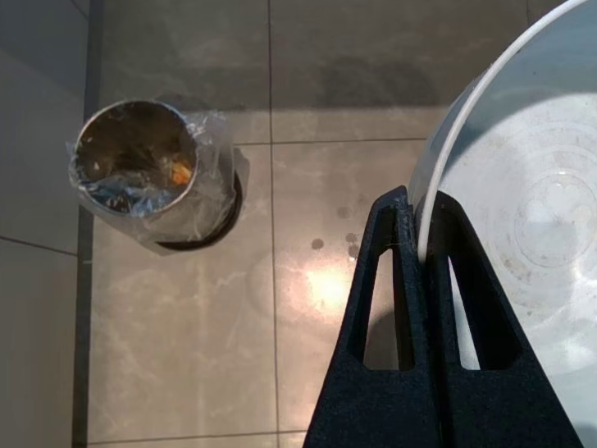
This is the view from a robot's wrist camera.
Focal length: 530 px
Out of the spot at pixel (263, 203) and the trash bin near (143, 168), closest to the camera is the trash bin near (143, 168).
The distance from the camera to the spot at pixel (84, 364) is 112 centimetres.
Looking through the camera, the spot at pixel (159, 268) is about 113 centimetres away.
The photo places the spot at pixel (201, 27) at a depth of 121 centimetres.
